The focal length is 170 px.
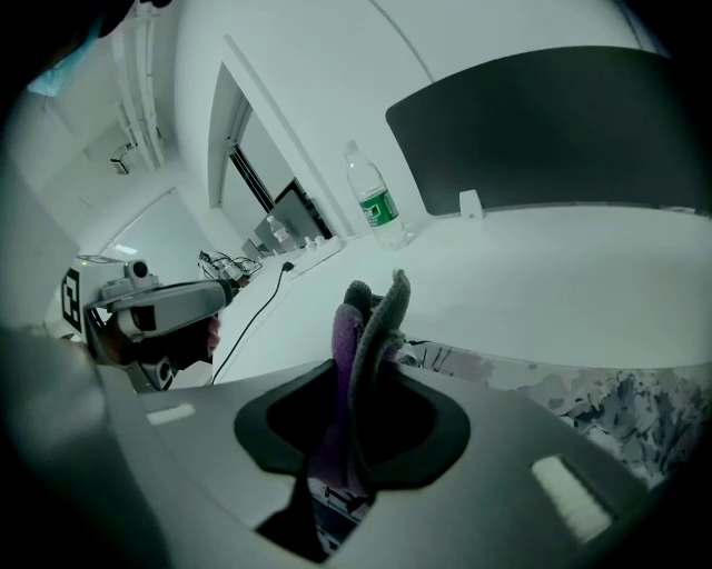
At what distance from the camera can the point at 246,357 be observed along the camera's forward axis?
1.000 ft

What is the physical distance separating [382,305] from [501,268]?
0.19 metres

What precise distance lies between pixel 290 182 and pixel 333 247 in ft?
2.40

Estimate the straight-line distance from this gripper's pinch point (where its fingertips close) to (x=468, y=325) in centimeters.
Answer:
12.7

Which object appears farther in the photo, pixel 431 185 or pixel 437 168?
pixel 431 185

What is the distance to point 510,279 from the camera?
0.15 m

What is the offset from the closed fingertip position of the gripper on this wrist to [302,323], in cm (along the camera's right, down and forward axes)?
(-9.6, 3.3, 19.6)

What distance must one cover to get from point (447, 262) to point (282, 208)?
695mm

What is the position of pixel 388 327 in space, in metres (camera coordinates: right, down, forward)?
(0.018, 0.028, 0.093)

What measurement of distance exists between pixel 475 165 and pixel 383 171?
0.882 ft

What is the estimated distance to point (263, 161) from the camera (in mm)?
924

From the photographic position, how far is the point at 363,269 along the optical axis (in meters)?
0.35

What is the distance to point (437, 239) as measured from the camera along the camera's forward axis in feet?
0.97

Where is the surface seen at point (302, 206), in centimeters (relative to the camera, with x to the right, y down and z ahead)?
(-20.5, -27.1, 58.6)

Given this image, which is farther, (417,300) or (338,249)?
(338,249)

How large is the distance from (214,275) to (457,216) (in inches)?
72.39

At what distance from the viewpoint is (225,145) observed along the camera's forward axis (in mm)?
905

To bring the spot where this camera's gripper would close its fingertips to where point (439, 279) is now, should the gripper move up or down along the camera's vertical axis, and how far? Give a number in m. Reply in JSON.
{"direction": "up", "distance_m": 0.051}

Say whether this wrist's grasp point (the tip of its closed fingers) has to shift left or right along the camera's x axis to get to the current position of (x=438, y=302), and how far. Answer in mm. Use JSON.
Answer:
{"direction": "right", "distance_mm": 106}

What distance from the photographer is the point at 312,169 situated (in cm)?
54.0

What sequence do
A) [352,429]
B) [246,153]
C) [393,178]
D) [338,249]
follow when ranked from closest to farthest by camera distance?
[352,429]
[393,178]
[338,249]
[246,153]

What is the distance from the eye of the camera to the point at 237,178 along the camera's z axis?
1173 mm

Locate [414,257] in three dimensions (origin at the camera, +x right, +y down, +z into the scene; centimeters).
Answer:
(10.3, -3.8, 28.9)

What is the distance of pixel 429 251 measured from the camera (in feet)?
0.91

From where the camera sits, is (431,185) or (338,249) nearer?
(431,185)

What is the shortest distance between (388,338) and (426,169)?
1.059ft

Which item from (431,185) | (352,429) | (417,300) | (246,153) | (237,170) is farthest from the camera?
(237,170)
